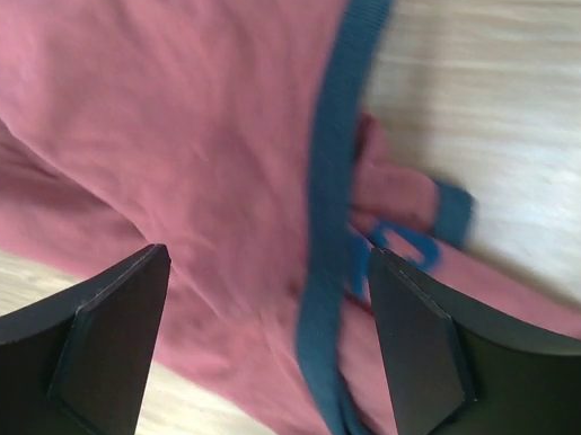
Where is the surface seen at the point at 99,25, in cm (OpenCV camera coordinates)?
(-7.3, -7.4, 16.3)

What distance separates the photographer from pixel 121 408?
0.345 ft

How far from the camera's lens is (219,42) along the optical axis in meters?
0.161

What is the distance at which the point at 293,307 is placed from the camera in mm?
183

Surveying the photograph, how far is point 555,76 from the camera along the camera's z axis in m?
0.153

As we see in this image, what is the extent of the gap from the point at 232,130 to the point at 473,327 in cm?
11.8

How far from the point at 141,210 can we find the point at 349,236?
0.280 feet

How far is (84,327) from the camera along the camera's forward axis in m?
0.083

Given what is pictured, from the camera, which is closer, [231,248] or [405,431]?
[405,431]

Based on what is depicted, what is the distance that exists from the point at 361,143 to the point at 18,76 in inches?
5.47

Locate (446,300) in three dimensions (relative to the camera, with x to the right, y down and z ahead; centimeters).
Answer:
(3.3, 1.8, 9.6)

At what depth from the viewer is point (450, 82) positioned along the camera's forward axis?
162 mm

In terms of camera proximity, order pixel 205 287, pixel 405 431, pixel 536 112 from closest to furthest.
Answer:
pixel 405 431 → pixel 536 112 → pixel 205 287

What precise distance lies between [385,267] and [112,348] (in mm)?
75

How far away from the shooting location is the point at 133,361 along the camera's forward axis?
11.3 cm

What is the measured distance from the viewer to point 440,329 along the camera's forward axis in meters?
0.087

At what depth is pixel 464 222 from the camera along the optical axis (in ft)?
0.565

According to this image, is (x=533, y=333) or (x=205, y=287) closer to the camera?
(x=533, y=333)

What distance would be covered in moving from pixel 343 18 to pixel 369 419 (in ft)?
0.536

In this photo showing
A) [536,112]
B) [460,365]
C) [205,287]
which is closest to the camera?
[460,365]

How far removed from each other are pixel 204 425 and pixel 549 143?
0.217m

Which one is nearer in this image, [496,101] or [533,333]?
[533,333]

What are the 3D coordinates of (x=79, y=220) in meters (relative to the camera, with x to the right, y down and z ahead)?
(-0.094, 0.001, 0.194)
